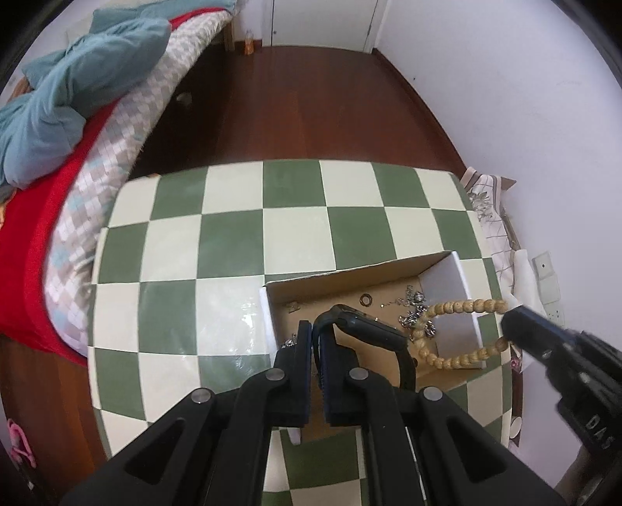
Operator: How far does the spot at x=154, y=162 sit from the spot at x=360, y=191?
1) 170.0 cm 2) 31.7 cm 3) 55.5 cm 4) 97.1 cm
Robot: 4) 97.1 cm
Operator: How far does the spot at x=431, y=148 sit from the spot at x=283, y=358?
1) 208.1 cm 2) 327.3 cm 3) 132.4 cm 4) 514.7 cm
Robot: 3) 132.4 cm
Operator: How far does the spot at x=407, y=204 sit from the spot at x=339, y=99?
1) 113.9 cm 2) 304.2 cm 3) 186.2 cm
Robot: 1) 113.9 cm
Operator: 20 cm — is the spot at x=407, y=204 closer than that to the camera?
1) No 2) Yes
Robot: 1) No
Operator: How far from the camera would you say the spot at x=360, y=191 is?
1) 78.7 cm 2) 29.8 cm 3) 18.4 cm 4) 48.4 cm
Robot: 2) 29.8 cm
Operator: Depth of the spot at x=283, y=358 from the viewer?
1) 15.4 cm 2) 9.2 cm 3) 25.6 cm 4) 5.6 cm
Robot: 2) 9.2 cm
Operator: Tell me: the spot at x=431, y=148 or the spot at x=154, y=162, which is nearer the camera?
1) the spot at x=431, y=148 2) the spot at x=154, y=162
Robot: 2) the spot at x=154, y=162
